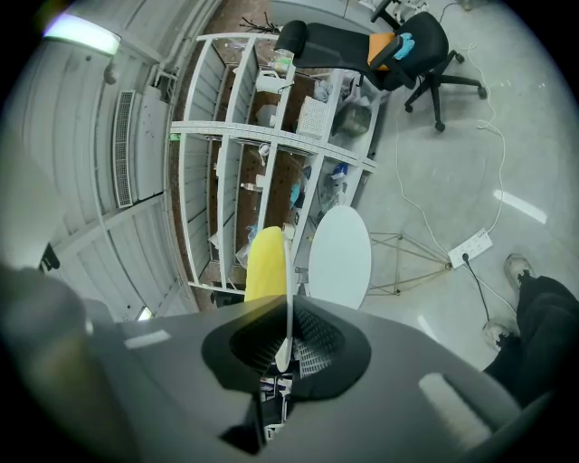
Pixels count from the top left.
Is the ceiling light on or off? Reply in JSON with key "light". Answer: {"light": "off_or_on"}
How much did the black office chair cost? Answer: The photo doesn't show what the chair cost, so I can't tell.
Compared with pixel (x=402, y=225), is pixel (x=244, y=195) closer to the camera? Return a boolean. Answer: false
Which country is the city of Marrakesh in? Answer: Marrakesh is in Morocco.
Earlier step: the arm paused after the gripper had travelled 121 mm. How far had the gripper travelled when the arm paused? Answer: The gripper had travelled 121 mm when the arm paused.
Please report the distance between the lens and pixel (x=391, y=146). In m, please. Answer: 0.95 m
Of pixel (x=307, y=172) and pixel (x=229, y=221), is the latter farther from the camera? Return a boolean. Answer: true
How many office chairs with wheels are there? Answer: There is one office chair with wheels in view.
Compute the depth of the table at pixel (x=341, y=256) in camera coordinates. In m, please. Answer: 0.50 m
